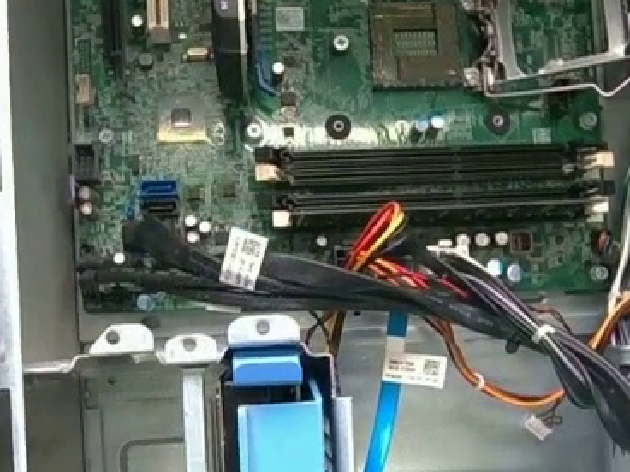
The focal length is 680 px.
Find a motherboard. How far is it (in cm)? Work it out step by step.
Position in the image: (291, 65)
Edges: (71, 98), (600, 98)
Size in pixels = 600 - 71 = 529 px
True size: about 24.3 cm
Distance = focal length * true size / size in pixels = 680 * 24.3 / 529 = 31.2 cm
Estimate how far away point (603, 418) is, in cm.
24.0
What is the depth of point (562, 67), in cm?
29.7
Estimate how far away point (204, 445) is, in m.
0.167
